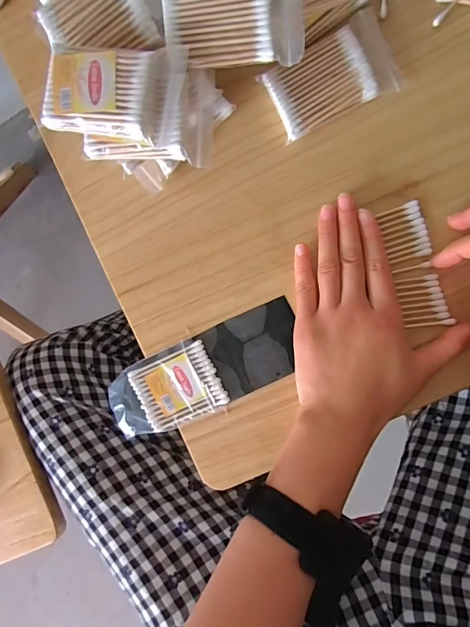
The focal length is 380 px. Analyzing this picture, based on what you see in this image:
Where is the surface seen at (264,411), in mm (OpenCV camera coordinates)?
(24, 81, 315)

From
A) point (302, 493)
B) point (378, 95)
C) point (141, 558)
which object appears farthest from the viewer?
point (141, 558)

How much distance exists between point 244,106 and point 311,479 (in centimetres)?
28.2

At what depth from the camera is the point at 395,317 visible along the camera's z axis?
27.5 cm

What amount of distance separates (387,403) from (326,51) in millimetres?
263

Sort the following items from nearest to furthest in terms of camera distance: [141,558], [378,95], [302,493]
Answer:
[302,493]
[378,95]
[141,558]

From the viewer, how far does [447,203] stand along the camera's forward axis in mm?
291

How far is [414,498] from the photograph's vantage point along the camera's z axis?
32.4 cm

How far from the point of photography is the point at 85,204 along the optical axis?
0.333 metres

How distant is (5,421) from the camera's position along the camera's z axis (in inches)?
13.96

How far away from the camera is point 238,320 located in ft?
1.036

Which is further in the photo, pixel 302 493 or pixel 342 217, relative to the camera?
pixel 342 217

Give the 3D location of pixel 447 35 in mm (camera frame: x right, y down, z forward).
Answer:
(159, -208, 287)

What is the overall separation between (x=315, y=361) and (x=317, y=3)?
244 mm

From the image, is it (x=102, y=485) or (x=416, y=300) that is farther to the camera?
(x=102, y=485)

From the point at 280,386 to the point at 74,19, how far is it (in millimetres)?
306

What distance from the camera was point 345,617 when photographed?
11.24 inches

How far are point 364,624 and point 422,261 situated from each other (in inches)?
10.70

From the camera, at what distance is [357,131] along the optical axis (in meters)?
0.290

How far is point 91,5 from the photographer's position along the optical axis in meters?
0.261

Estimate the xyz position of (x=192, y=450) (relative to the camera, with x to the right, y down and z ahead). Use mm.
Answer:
(-36, 116, 324)

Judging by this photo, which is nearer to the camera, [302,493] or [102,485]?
[302,493]

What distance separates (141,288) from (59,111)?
0.455 feet
